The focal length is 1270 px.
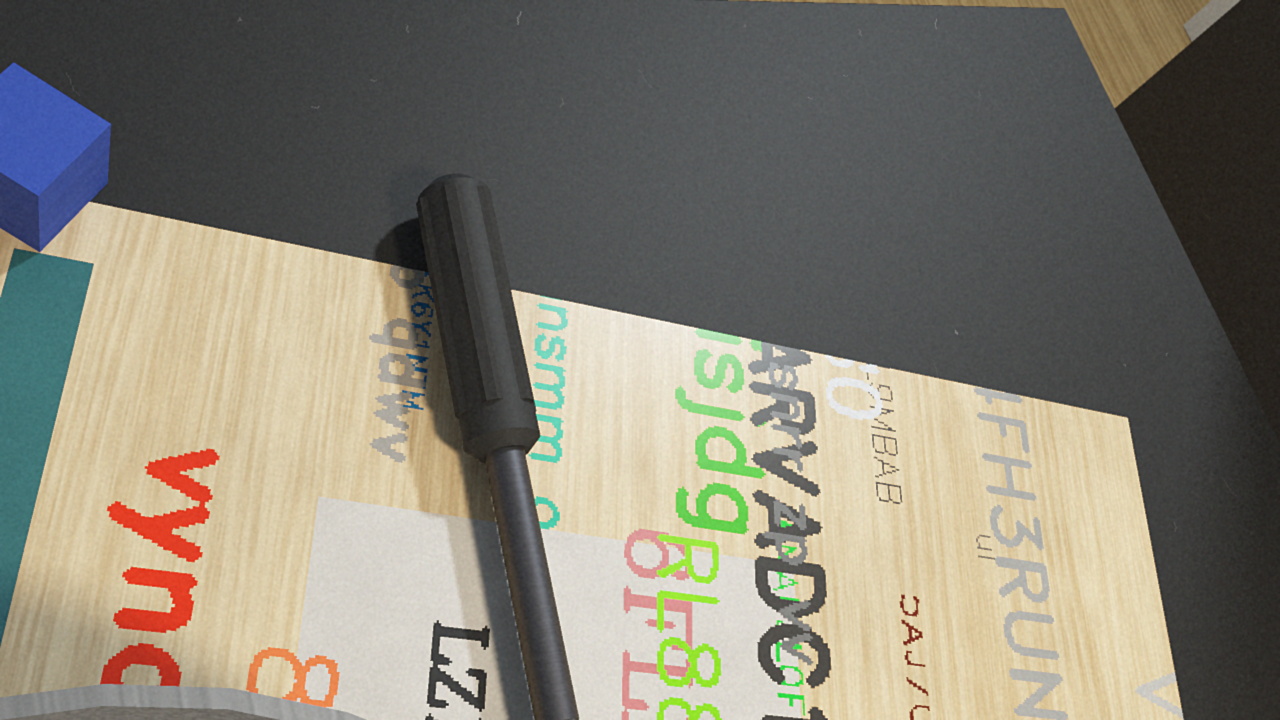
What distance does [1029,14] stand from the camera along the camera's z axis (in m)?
0.45

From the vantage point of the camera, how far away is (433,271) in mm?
296

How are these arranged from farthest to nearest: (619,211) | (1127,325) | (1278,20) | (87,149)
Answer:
(1278,20)
(1127,325)
(619,211)
(87,149)

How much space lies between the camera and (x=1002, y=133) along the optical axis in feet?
1.36

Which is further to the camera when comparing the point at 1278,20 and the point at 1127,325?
the point at 1278,20

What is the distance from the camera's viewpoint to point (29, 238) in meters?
0.27

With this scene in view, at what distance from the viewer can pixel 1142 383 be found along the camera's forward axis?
39.0cm

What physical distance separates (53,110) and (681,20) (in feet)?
0.61

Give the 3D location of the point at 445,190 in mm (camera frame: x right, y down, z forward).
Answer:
(-46, -40, 300)

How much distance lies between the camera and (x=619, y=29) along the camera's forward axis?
1.214 ft

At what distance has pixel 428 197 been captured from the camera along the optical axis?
0.994ft

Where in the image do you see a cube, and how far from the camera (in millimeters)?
(46, 157), 260 millimeters

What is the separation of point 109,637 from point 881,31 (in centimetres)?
29.6

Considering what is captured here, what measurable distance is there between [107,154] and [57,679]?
0.368ft

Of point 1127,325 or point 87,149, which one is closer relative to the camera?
point 87,149

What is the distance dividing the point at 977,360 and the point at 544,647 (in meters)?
0.17

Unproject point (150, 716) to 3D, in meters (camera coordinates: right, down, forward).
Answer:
(-0.070, 0.051, 0.180)

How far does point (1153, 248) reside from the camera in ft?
1.38
